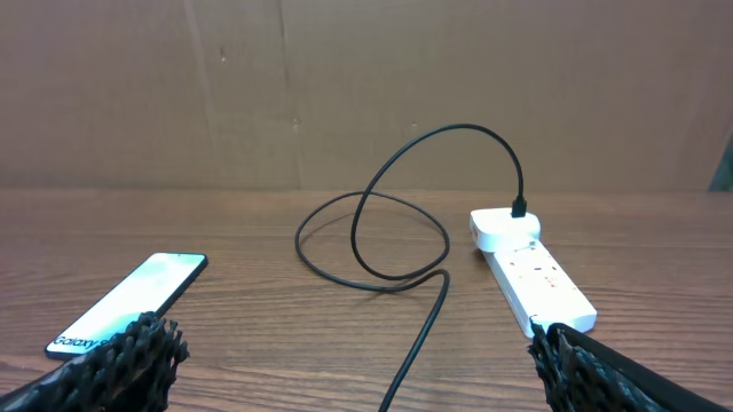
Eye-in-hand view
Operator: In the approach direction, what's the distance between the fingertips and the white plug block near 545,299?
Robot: 19.9 centimeters in the pointing direction.
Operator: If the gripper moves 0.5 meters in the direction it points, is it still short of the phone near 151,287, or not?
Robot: no
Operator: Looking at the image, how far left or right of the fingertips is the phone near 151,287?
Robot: That's 22.9 centimeters to the left.
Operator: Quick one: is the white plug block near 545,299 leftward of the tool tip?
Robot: no
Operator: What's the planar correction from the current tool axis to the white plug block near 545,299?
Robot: Move 16.4 centimeters to the right and 14.6 centimeters down.
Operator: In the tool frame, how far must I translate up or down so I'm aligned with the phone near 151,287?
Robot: The up/down offset of the phone near 151,287 from the tool axis, in the tool frame, is 17.5 centimeters down.
